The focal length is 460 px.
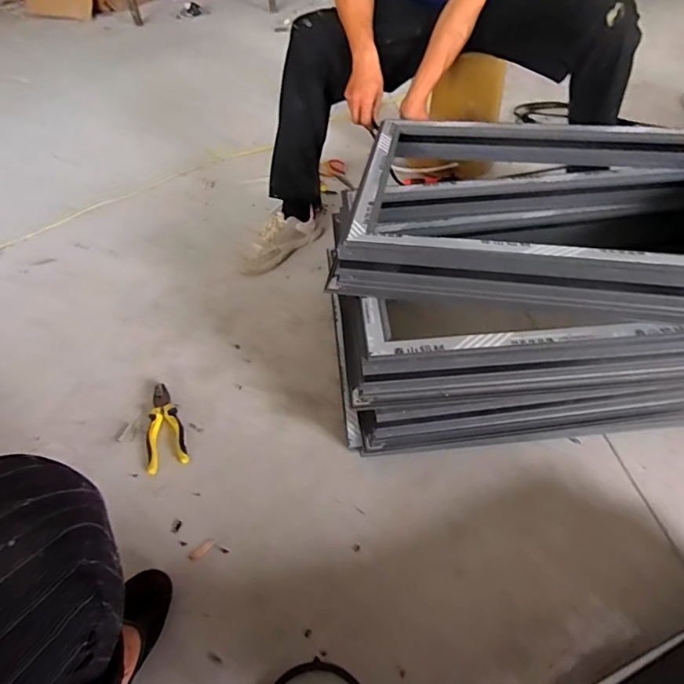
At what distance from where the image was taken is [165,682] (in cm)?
59.3

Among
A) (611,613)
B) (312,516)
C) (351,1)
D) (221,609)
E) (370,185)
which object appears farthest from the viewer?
(351,1)

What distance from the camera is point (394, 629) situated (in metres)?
0.621

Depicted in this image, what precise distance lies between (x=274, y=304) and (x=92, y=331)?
1.294 feet

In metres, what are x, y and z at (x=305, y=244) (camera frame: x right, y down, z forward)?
(-0.098, -0.262, 1.243)

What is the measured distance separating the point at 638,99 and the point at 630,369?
1.749 m

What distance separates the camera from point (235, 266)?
1.195 meters

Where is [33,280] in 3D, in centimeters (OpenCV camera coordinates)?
(-76.4, -15.2, 114.7)

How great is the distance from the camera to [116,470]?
0.795 m

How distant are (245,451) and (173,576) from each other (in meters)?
0.220

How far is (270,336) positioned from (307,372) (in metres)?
0.141

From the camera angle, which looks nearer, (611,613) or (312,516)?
(611,613)

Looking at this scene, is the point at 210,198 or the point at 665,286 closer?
the point at 665,286

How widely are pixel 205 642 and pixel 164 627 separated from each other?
2.39 inches

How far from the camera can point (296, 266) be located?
1.167m

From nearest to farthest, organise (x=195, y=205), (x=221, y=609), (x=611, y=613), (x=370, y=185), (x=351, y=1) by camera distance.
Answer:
1. (x=611, y=613)
2. (x=221, y=609)
3. (x=370, y=185)
4. (x=351, y=1)
5. (x=195, y=205)

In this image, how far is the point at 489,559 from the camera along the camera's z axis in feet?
2.162

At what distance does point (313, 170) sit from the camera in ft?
3.841

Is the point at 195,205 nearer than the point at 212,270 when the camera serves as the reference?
No

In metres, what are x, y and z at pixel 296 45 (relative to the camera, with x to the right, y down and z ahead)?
(-0.105, -0.676, 1.056)

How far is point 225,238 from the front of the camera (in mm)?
1289

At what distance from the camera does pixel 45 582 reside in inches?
10.88

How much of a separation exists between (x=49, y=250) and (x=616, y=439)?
4.587 ft
